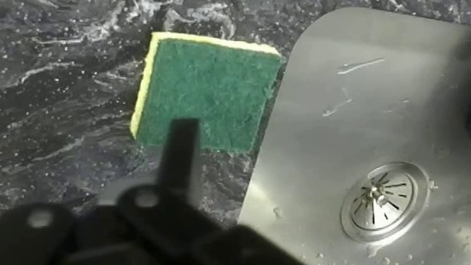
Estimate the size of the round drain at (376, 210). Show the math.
Real size ≈ 11.3 cm
Endpoints: (351, 236), (418, 169)
Size in the image = √((418 - 351)² + (236 - 169)²) = 95 px
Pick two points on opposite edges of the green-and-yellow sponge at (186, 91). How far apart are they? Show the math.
Real size ≈ 8.0 cm
Endpoints: (141, 85), (265, 103)
Size in the image = √((265 - 141)² + (103 - 85)²) = 125 px
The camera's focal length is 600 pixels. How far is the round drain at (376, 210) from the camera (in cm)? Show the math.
Depth = focal length × real size / size in the image = 600 × 11.3 / 95 = 71.4 cm
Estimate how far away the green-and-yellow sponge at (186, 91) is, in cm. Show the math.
Depth = focal length × real size / size in the image = 600 × 8.0 / 125 = 38.4 cm
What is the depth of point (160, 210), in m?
0.11
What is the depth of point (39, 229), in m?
0.10
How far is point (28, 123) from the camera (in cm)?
35.6
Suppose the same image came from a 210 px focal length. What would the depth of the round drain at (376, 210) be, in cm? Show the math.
Depth = focal length × real size / size in the image = 210 × 11.3 / 95 = 25.0 cm
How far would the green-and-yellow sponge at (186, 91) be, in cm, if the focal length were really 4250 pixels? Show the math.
Depth = focal length × real size / size in the image = 4250 × 8.0 / 125 = 272.0 cm
